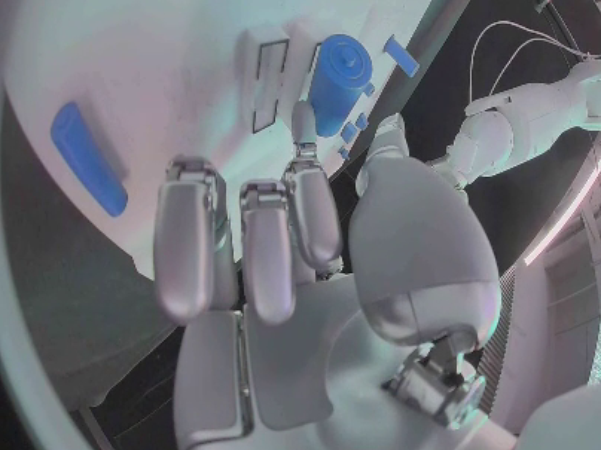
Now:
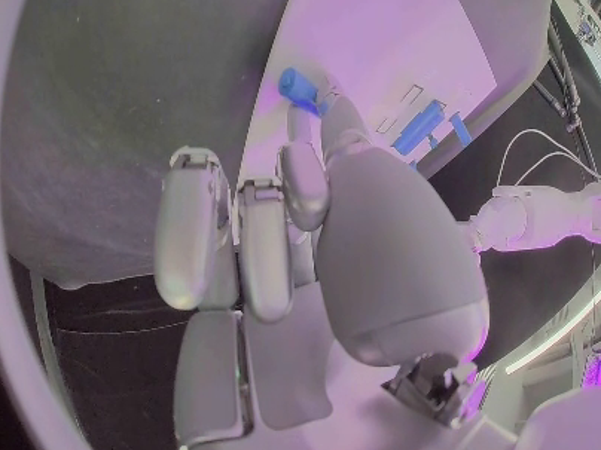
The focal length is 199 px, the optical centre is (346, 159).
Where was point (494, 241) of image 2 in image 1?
[480, 170]
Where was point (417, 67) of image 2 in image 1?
[267, 20]
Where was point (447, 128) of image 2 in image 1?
[387, 66]
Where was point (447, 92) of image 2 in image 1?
[358, 23]
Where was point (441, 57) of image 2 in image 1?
out of view
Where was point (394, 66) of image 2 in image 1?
[218, 46]
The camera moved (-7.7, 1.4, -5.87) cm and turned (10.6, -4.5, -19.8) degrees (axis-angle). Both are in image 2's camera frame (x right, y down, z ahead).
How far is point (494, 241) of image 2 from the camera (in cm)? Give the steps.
Match in image 1: (480, 170)
Lens distortion: too large to triangulate
Depth ≈ 31.3 cm
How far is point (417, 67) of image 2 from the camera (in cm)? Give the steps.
Match in image 1: (267, 20)
Lens distortion: too large to triangulate
Depth ≈ 16.2 cm
